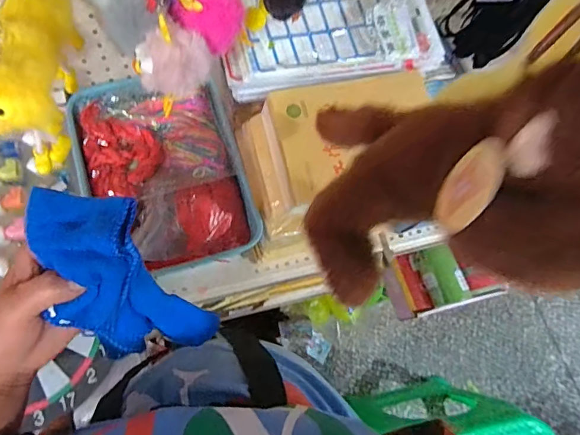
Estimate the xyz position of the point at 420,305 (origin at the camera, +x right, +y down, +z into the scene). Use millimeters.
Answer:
(219, 151, 840)

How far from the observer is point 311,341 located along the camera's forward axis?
1.087 m

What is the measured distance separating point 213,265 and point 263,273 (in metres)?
0.075

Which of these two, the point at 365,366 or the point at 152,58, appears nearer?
the point at 152,58

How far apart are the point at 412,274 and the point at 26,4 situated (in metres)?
0.734

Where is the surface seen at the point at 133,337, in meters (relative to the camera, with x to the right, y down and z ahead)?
(-0.123, 0.091, 0.332)

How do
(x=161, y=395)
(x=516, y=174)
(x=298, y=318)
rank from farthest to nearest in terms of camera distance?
(x=298, y=318), (x=161, y=395), (x=516, y=174)

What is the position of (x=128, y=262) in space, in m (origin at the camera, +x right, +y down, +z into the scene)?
(-0.110, 0.030, 0.285)

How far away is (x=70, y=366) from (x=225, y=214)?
1.462 feet

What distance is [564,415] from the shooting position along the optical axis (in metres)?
1.430

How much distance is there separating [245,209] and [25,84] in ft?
1.163

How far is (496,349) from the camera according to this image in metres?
1.467

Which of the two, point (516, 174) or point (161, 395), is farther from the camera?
point (161, 395)

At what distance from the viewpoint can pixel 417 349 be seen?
141.6 cm

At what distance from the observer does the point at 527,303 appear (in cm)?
151.4

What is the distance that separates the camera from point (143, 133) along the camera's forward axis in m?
0.561

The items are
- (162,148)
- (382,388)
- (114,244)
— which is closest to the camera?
(114,244)

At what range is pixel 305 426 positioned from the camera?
28.9 cm

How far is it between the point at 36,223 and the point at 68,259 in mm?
32

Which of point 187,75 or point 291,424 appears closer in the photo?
point 291,424

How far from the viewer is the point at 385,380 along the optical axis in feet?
4.507

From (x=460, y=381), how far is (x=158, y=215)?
3.939 feet

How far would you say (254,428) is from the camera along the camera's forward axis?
0.950 ft
